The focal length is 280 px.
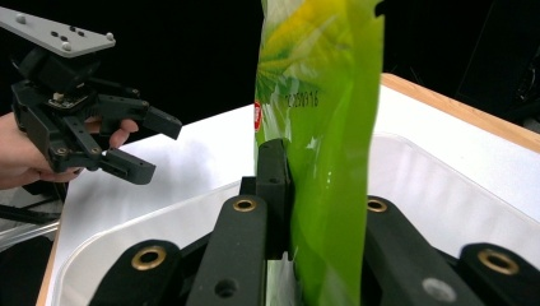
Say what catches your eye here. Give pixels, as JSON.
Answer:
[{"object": "green bag", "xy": [325, 128]}]

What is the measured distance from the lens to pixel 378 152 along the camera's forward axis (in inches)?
8.58

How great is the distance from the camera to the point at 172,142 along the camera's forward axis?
411 mm

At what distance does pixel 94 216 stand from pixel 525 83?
164.4 centimetres

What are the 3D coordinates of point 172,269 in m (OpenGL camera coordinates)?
(-0.020, -0.024, -0.057)

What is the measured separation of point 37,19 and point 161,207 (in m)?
0.20

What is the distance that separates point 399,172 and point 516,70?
1.33 meters

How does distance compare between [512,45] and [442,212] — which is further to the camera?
[512,45]

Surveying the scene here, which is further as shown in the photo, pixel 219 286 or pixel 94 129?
pixel 94 129

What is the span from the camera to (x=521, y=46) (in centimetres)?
106.7

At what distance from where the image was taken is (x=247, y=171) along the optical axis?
0.34 meters

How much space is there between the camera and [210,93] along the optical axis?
2.944 ft

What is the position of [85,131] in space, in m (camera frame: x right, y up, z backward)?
(-0.152, 0.017, -0.227)

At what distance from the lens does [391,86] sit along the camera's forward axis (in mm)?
481

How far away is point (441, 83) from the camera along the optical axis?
1244 millimetres

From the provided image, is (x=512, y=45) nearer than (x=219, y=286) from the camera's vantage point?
No

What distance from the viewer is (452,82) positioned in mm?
1215

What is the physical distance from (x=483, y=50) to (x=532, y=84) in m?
0.39
